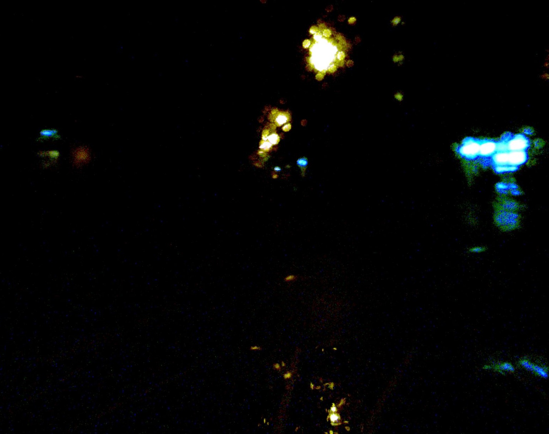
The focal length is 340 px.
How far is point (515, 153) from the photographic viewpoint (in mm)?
15690

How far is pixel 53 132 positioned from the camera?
51.8 ft

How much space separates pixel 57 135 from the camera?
1599 centimetres

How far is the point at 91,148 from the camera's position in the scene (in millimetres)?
16499

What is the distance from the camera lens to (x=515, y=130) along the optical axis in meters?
15.5

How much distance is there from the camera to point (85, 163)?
1647 centimetres

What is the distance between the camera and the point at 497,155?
55.4ft

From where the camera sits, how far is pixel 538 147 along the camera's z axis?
46.5ft

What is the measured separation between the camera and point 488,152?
16802 mm
